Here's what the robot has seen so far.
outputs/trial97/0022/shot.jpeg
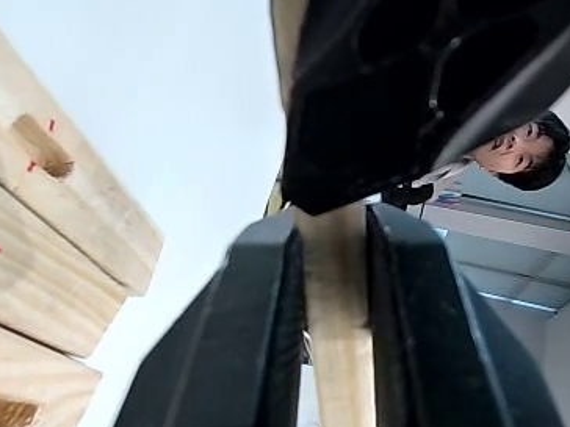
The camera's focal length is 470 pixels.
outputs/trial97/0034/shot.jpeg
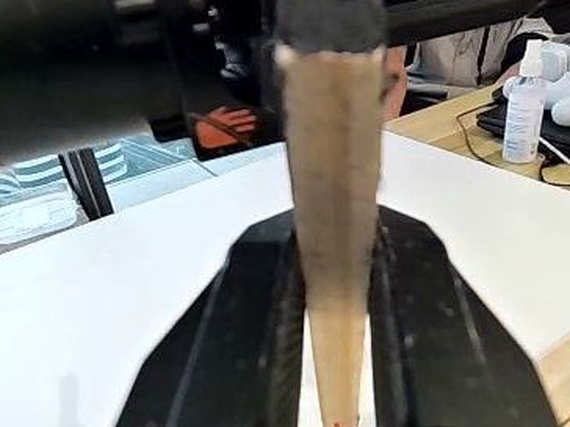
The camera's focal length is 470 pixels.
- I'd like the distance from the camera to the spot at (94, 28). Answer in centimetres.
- 9.6 cm
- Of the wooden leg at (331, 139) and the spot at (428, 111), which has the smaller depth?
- The wooden leg at (331, 139)
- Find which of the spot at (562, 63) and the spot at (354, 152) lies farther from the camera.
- The spot at (562, 63)
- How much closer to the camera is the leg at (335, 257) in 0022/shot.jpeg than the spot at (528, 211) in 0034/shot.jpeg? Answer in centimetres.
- 34.2 cm
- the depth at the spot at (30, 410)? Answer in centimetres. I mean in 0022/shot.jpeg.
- 20.2 cm
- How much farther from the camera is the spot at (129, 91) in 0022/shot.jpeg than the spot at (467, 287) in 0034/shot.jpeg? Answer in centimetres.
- 18.4 cm
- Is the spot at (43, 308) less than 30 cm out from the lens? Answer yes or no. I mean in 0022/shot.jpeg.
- Yes
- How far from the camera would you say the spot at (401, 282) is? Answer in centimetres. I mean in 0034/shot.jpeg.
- 7.0 cm
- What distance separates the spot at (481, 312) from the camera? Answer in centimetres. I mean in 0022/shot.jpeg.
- 6.6 cm
